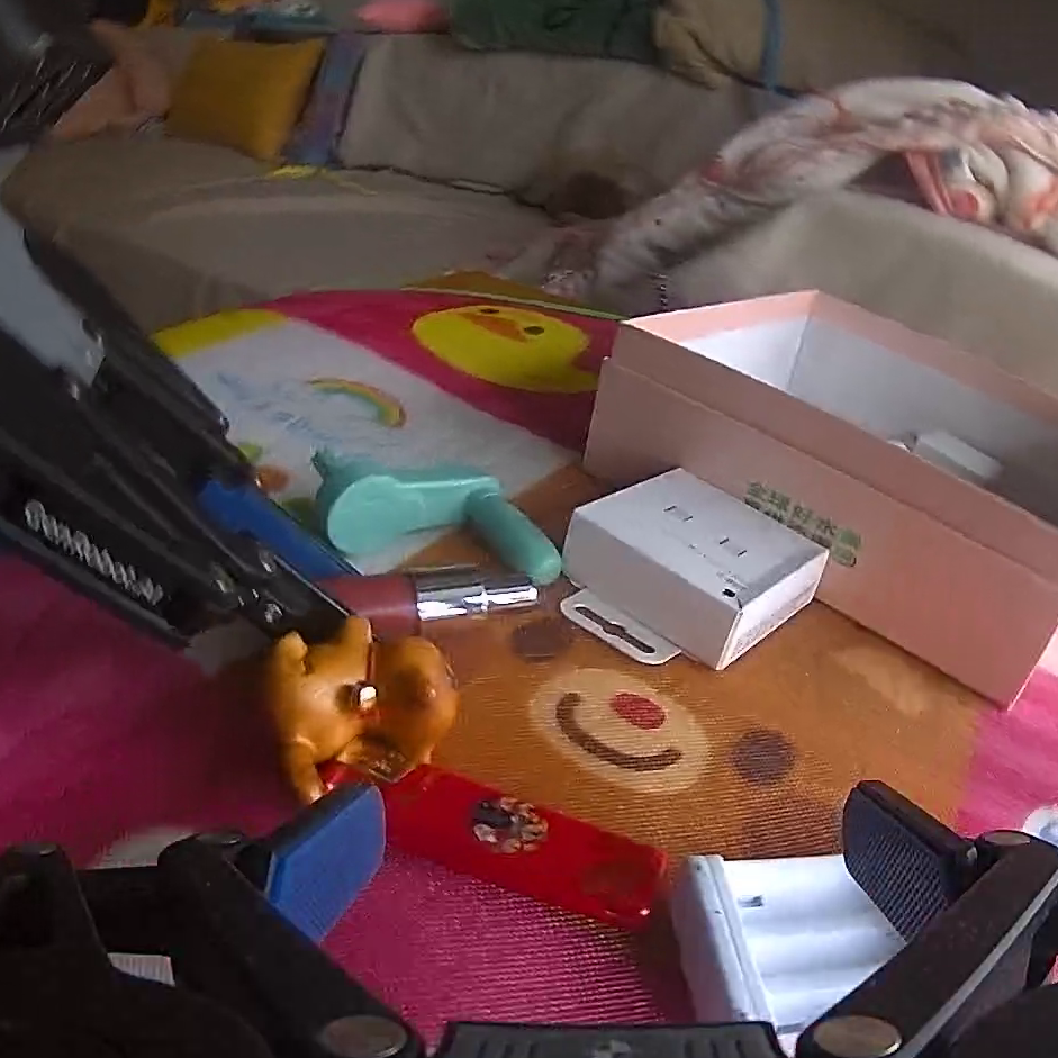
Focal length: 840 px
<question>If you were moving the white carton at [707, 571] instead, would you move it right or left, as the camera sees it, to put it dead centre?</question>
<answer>left</answer>
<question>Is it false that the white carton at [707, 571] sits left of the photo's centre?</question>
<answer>yes</answer>
